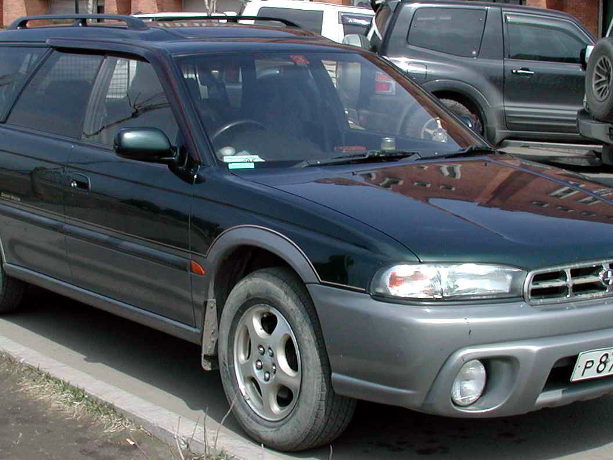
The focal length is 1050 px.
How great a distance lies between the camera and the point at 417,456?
419 centimetres

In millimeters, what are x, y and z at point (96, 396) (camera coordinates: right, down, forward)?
(-912, 723, 4588)

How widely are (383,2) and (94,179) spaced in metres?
9.41

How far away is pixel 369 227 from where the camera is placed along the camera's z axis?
12.7ft

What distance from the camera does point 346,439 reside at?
435 cm

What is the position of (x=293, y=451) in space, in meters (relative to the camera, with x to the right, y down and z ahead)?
(-0.05, 0.86, 4.11)

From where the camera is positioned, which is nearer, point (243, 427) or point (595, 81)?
point (243, 427)

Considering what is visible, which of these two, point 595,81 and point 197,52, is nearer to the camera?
point 197,52

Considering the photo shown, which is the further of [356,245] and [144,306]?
[144,306]

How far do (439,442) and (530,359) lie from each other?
2.67ft

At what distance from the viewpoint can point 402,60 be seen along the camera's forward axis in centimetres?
1304

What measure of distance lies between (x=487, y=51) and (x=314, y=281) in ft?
32.4

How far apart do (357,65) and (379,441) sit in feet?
6.68

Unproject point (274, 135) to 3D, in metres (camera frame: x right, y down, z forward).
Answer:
(-0.15, -0.43, 4.82)

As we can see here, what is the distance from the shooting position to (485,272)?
147 inches

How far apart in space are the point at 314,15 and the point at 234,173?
13.3m

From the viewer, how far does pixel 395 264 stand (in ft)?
12.2

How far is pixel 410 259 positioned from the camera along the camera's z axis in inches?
146

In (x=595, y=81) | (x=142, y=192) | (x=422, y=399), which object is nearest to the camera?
(x=422, y=399)

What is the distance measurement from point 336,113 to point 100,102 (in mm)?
1221

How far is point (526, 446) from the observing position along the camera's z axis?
169 inches

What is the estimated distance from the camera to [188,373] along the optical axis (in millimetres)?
5272

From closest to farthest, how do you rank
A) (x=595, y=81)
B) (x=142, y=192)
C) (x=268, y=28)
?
(x=142, y=192) → (x=268, y=28) → (x=595, y=81)
